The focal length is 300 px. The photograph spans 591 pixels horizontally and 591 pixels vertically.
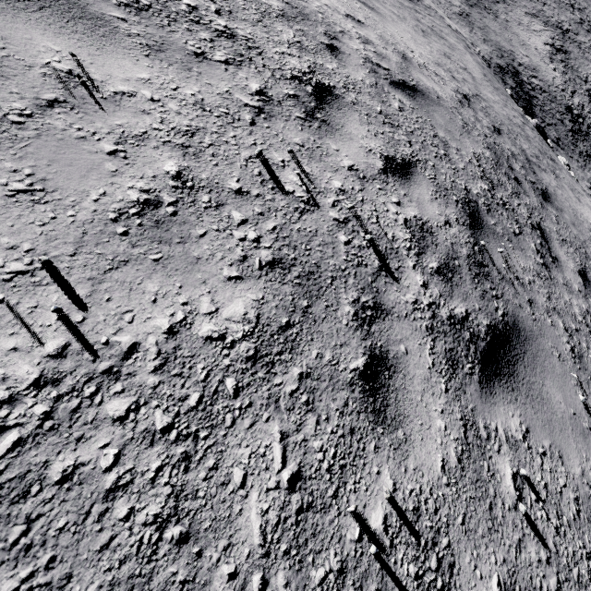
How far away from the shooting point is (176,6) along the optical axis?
7.98 ft

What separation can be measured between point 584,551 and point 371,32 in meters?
7.17

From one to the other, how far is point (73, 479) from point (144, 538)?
276 mm

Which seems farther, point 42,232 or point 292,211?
point 292,211

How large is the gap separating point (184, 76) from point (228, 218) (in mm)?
1219

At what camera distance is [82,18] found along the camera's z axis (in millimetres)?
1825

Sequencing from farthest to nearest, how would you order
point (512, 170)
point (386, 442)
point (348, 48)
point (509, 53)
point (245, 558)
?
point (509, 53), point (512, 170), point (348, 48), point (386, 442), point (245, 558)

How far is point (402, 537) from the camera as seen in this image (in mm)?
1274

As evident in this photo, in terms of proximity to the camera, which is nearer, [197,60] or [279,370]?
[279,370]

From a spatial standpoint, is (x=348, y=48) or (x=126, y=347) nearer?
(x=126, y=347)

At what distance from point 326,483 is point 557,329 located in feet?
10.9

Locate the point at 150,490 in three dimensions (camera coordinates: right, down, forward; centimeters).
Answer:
(-46, 63, 95)

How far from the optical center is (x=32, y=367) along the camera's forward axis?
3.10ft

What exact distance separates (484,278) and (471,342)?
92 cm

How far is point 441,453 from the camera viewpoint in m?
1.59

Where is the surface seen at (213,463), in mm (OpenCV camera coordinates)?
(-294, 603, 1063)

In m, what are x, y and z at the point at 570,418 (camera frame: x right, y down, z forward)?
(2.26, 1.01, 2.43)

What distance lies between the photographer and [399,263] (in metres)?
2.22

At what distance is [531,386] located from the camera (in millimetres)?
2342

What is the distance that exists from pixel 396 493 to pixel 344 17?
6572mm

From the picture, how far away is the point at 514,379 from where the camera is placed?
226 cm

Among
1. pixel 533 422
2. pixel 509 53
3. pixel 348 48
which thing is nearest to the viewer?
pixel 533 422

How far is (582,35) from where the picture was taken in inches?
2221
